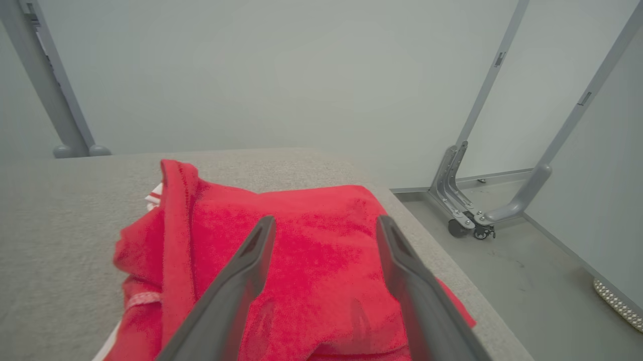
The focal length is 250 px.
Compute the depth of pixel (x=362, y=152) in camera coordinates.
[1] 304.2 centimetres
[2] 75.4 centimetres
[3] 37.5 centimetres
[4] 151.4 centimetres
2
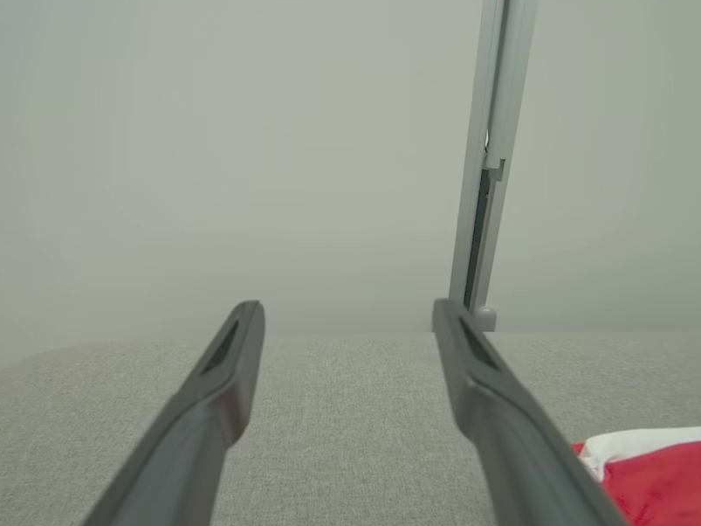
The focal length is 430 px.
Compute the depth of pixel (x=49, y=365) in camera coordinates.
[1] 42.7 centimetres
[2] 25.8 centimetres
1
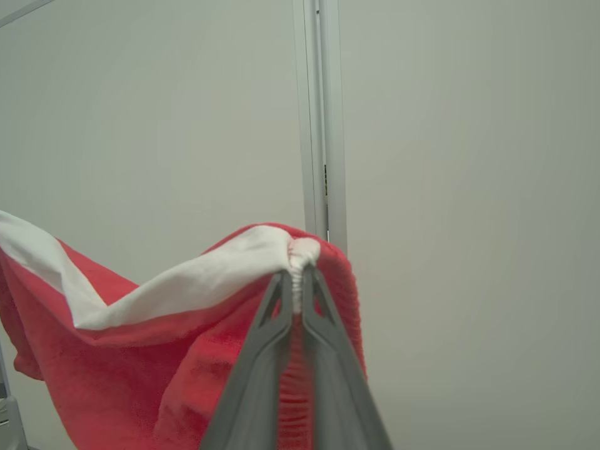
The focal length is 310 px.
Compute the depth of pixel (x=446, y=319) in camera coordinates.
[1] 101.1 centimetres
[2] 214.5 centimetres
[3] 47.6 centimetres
3
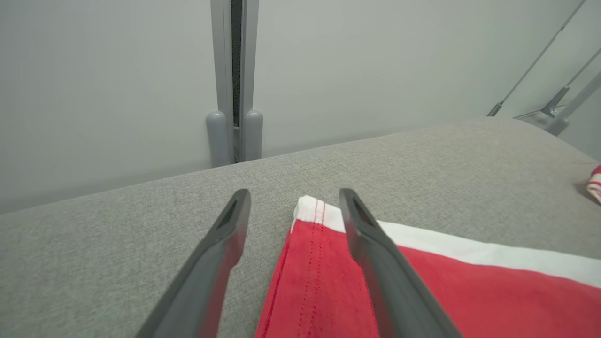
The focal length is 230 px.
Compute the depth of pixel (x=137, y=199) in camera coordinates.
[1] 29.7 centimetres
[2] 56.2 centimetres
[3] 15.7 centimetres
3
